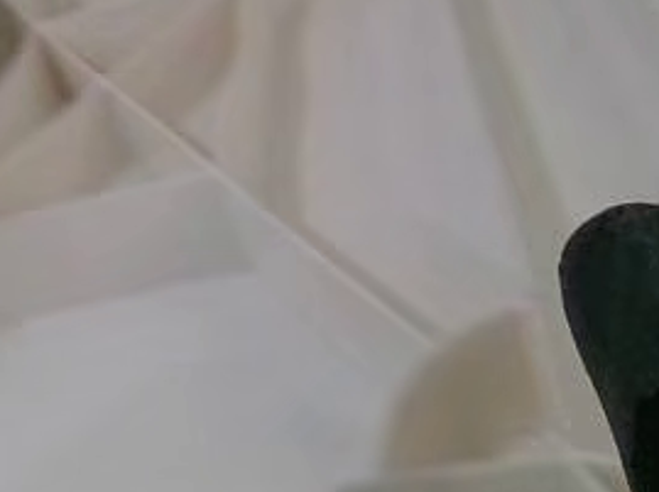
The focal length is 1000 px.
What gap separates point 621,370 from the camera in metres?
0.095

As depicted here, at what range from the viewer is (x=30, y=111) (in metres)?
0.363

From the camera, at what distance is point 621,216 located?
10.0 cm

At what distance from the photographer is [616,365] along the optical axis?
0.095 metres
